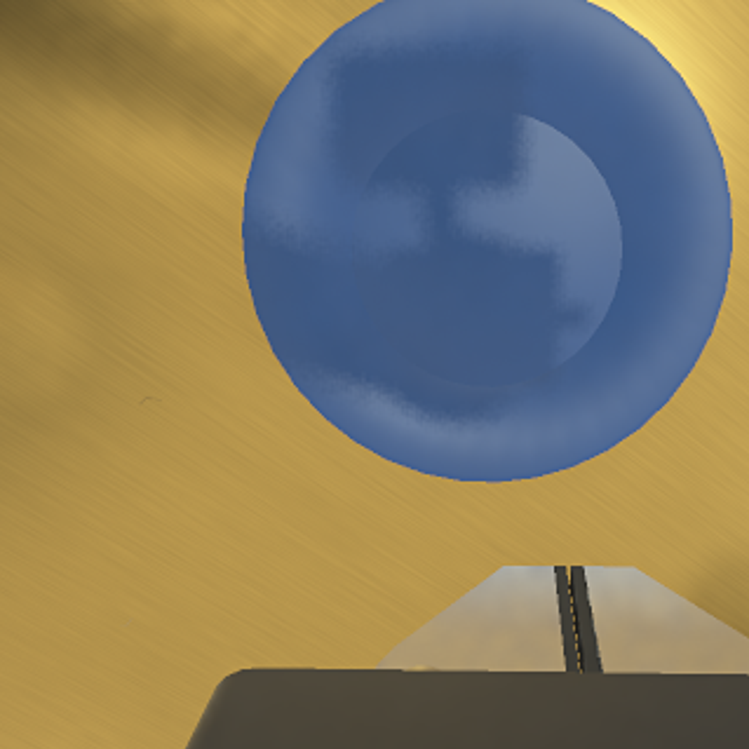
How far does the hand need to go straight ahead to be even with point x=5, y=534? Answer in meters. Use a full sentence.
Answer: The fingertips would draw even with point x=5, y=534 after a forward move of 0.233 meters.
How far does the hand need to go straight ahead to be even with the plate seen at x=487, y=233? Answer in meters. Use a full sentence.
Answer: The fingertips would draw even with the plate seen at x=487, y=233 after a forward move of 0.234 meters.
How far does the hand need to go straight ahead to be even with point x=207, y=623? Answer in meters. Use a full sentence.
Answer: The fingertips would draw even with point x=207, y=623 after a forward move of 0.231 meters.
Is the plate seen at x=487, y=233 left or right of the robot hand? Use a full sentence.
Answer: For alignment with the plate seen at x=487, y=233, the direction of travel is left.
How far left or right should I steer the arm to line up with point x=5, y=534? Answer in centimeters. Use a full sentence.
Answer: Lining my fingers up with point x=5, y=534 takes a sideways move of 27.0 centimeters to the left.
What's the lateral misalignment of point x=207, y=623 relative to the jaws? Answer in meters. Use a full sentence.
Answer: To line the gripper up with point x=207, y=623, it needs to move 0.171 meters to the left.
